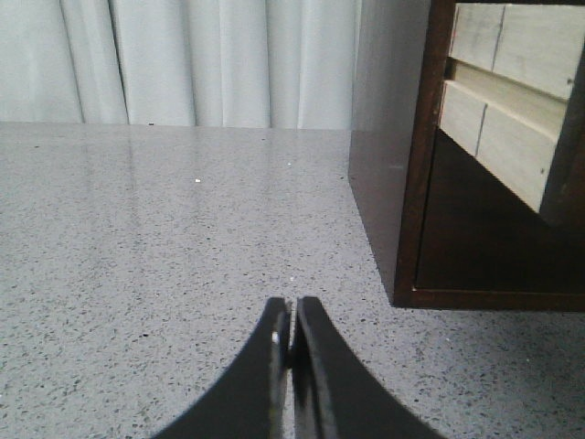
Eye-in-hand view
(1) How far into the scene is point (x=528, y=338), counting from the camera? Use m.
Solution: about 0.260 meters
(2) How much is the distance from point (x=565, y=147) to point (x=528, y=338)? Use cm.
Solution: about 16.9 centimeters
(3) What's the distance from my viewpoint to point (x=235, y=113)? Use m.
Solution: about 0.719 meters
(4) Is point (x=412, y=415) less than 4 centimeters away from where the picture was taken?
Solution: no
